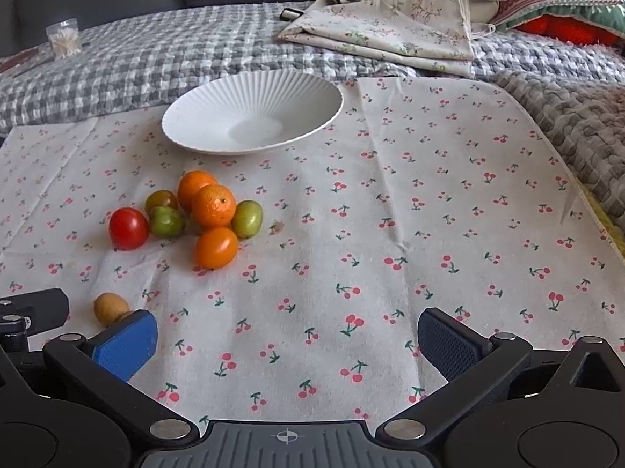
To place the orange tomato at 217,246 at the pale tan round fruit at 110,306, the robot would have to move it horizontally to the left in the image.
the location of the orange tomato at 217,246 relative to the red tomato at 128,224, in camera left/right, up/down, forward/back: 0.085 metres to the right, 0.017 metres down and 0.019 metres back
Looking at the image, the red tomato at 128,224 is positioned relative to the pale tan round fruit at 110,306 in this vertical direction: up.
